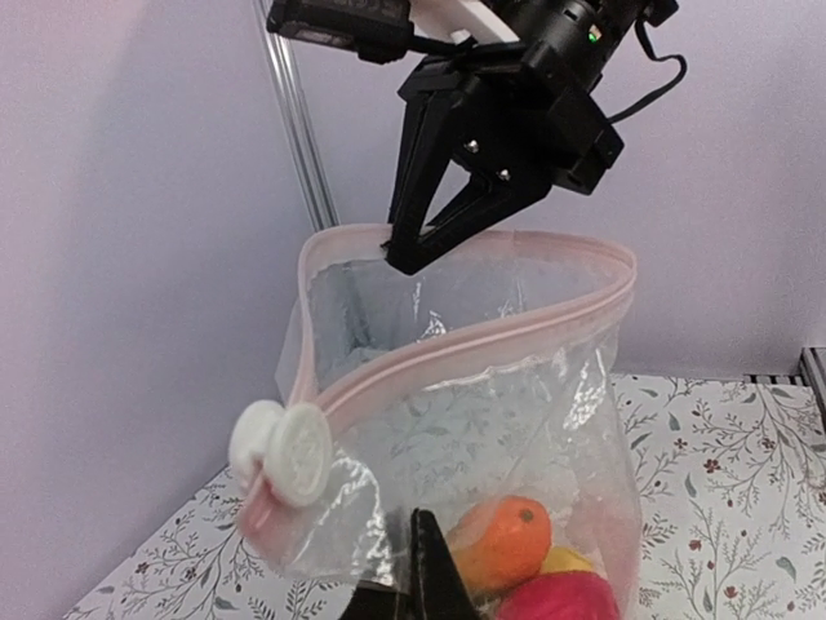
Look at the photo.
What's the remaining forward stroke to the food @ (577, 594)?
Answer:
Close to 1.6in.
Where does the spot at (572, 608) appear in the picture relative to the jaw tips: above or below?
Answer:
In the picture, the spot at (572, 608) is below the jaw tips.
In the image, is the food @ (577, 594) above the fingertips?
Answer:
No.
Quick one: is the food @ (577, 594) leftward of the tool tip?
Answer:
No
